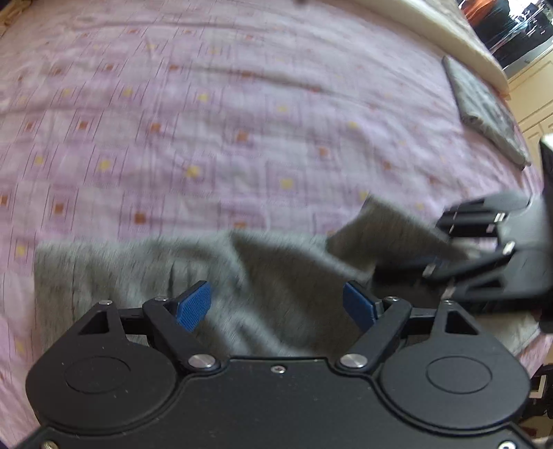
(1) Distance of the point at (301, 132) from the lens?
(A) 3.7 inches (B) 6.0 inches (C) 9.6 inches
Solution: C
(2) Distance of the point at (274, 287) from the lens?
(A) 6.8 inches (B) 3.7 inches
Solution: A
(3) Distance of the point at (275, 190) from the lens?
(A) 4.5 inches (B) 1.3 inches (C) 8.6 inches (D) 2.4 inches
Solution: C
